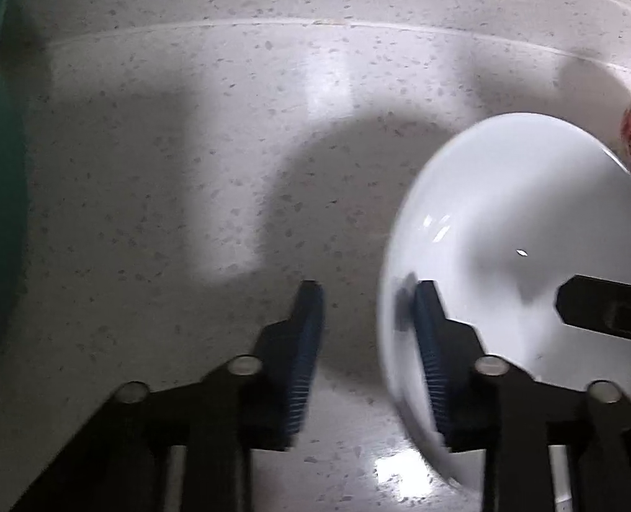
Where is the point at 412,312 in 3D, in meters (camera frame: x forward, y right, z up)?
(0.116, 0.030, -0.018)

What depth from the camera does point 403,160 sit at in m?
0.176

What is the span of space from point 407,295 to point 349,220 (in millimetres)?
57

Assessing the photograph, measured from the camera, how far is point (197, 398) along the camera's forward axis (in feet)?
0.255

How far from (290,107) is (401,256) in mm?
98

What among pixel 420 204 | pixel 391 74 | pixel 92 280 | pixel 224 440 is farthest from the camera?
pixel 391 74

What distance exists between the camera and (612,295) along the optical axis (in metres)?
0.111

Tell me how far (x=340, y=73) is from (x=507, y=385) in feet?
0.537

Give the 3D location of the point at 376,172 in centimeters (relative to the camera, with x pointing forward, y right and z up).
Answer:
(17.2, 2.8, 3.9)

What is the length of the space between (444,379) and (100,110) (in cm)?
18.0

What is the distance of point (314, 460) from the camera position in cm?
14.6

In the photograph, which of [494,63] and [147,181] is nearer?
[147,181]

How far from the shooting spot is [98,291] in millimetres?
143

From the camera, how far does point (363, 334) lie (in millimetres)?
158

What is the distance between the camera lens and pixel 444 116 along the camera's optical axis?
18.4 cm

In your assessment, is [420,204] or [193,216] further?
[193,216]

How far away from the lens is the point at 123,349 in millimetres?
141

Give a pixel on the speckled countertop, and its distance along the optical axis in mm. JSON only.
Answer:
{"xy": [230, 122], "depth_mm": 164}
